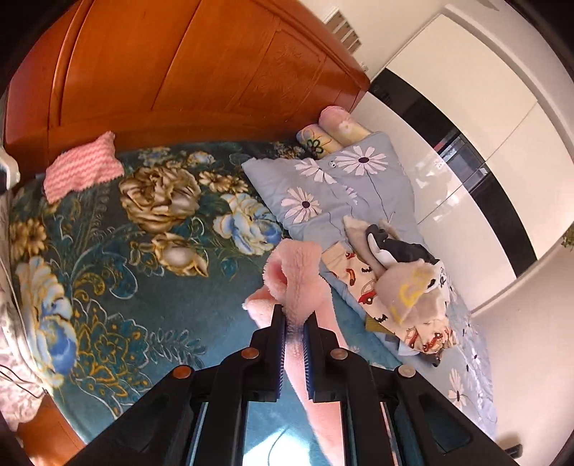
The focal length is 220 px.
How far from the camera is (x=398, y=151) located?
4.722ft

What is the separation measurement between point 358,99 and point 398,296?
1.32m

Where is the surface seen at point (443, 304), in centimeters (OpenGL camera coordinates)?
(46.8, -15.9, -54.4)

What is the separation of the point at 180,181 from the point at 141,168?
0.384ft

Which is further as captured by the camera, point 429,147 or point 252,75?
point 429,147

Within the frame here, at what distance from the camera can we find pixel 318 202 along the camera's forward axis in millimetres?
692

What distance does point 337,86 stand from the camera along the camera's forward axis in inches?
34.77

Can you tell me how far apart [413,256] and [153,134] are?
859 millimetres

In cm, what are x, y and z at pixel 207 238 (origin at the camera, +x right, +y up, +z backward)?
(-18.2, 3.0, -45.9)

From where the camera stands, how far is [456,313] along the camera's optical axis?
1.03m

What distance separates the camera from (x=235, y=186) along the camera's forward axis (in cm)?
60.2

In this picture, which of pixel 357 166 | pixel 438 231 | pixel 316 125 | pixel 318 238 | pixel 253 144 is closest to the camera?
pixel 318 238

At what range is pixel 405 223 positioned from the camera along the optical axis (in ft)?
3.31

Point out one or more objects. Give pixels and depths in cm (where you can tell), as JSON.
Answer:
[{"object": "teal floral bed blanket", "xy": [118, 287], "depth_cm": 28.2}, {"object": "fluffy pink fleece garment", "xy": [305, 280]}]

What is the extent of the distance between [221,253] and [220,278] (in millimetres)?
62

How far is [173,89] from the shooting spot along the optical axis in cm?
39.3

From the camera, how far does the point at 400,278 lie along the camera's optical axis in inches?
20.31

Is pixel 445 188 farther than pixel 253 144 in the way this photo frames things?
Yes
